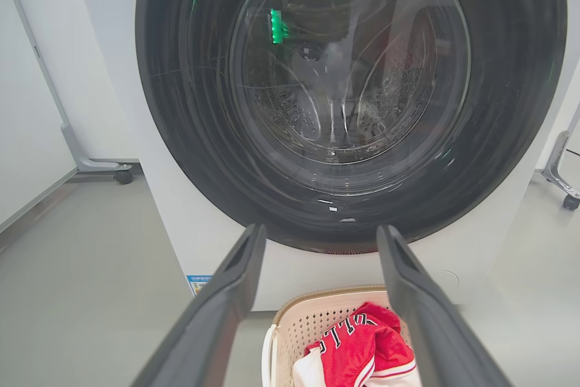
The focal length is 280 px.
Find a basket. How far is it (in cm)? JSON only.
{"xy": [315, 310], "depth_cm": 47.7}
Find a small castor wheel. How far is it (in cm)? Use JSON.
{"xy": [570, 205], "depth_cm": 95.2}
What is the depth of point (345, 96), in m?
0.391
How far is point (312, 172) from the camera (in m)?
0.437
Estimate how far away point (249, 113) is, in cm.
37.5
